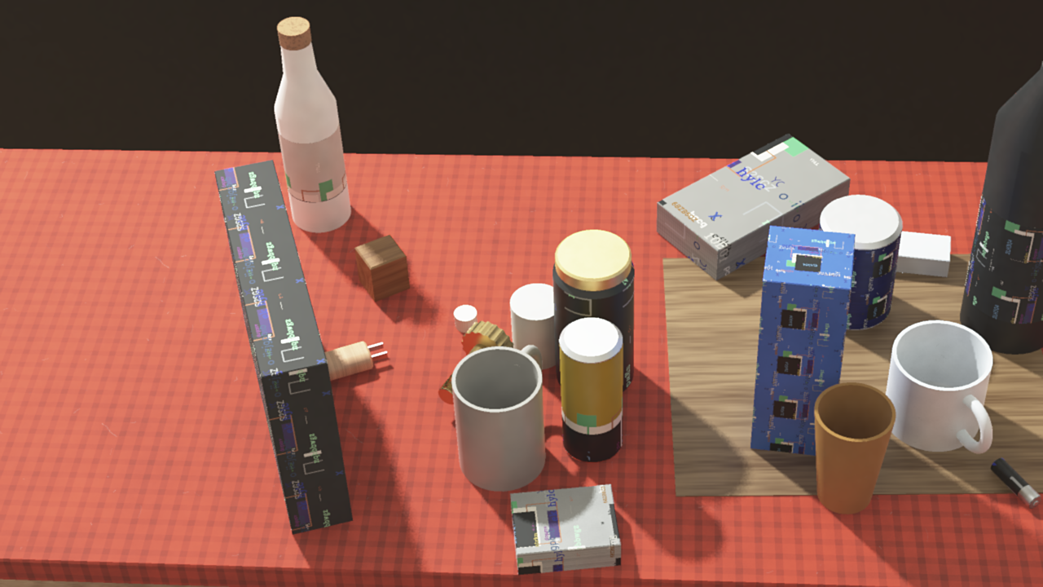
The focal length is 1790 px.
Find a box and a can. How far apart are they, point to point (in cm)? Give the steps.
Box: at (799, 333), depth ≈ 146.8 cm
Can: at (591, 390), depth ≈ 150.3 cm
Difference across the image ≈ 17.6 cm
Depth difference = 150.3 − 146.8 = 3.5 cm
Distance = √(difference across the image² + depth difference²) = √(17.6² + 3.5²) = 17.9 cm
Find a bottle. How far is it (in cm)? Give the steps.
Location: (310, 135)
Edges: (278, 129), (338, 120)
Span in the image = √((338 − 278)² + (129 − 120)²) = 61 px
True span ≈ 5.9 cm
Depth = focal length × true span / span in the image = 1790 × 5.9 / 61 = 173.1 cm
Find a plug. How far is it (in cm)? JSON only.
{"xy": [352, 359], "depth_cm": 165.0}
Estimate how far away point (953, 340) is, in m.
1.579
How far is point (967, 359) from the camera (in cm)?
158.1
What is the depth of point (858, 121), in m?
2.173
